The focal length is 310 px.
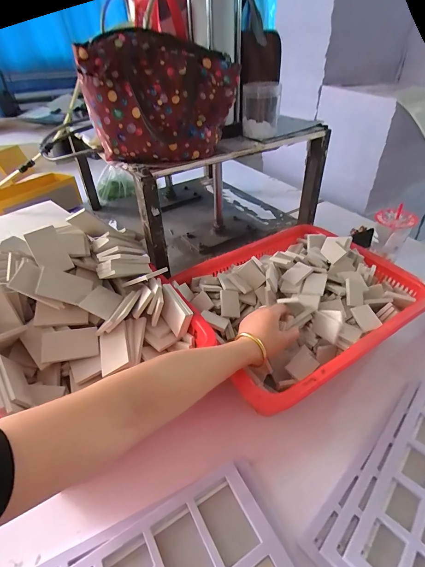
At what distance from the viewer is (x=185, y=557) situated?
397mm

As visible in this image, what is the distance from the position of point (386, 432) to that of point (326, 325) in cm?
19.7

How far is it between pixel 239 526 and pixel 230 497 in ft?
0.12

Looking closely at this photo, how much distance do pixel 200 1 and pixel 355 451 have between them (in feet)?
2.66

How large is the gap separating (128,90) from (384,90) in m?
1.00

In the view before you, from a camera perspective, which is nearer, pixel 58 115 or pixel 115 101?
pixel 115 101

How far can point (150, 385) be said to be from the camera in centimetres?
33.1

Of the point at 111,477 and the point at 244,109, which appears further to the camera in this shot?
the point at 244,109

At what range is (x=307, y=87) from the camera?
1141mm

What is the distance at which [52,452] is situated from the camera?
0.26 meters

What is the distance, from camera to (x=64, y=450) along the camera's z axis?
260mm

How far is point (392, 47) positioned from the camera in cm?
116.4

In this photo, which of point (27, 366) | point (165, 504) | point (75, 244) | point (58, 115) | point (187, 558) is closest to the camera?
point (187, 558)

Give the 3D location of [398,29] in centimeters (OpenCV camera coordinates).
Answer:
(68.2, -93.3, 112.6)

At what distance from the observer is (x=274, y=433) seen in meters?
0.52

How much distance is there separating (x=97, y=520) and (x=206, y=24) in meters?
0.83

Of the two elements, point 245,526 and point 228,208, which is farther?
point 228,208

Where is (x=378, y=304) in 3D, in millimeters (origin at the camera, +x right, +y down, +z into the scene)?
(321, 40, 592)

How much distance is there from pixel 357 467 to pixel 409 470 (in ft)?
0.23

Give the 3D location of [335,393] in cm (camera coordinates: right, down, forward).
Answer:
(23.4, 21.0, 58.3)

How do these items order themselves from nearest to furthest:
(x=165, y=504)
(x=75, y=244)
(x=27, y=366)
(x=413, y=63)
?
(x=165, y=504), (x=27, y=366), (x=75, y=244), (x=413, y=63)

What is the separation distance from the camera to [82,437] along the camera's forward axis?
0.886ft

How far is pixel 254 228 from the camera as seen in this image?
0.91 m
